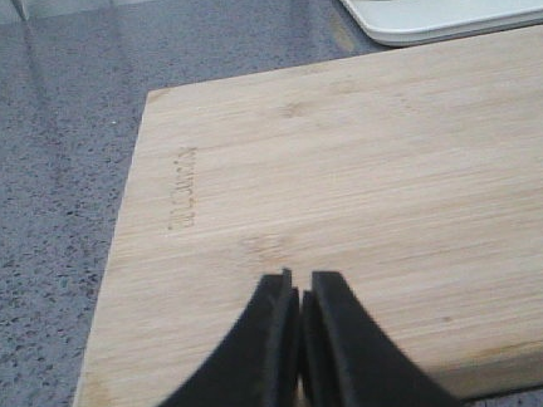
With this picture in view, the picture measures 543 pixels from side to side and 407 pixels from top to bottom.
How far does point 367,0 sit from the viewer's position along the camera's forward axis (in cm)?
51.0

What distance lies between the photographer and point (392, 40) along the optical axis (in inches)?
15.85

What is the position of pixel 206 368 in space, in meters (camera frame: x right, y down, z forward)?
(-0.009, 0.022, 0.084)

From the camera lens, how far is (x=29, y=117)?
1.323 ft

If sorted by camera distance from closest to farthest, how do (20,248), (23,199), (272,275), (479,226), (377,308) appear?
(272,275) → (377,308) → (479,226) → (20,248) → (23,199)

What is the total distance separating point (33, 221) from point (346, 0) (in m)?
0.30

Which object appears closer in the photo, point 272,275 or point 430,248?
point 272,275

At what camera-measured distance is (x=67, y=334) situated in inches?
8.57

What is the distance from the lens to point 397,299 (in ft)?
0.60

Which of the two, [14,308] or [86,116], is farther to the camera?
[86,116]

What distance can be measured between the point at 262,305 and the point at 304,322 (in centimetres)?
1.6

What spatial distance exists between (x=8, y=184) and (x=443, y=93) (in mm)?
226

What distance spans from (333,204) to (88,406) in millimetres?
108

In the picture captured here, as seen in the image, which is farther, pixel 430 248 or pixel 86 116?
pixel 86 116

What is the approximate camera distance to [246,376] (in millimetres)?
81

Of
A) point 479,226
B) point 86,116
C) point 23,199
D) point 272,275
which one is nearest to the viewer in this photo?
point 272,275

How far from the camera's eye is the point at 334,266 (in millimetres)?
199

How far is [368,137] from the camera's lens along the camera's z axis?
0.27m

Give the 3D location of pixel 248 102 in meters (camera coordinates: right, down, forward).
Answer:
(-0.012, -0.054, 0.327)

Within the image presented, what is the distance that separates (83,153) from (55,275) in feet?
0.36

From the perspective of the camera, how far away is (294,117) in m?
0.30

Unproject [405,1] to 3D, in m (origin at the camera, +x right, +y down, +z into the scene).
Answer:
(0.109, -0.164, 0.490)

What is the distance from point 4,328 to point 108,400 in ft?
0.26
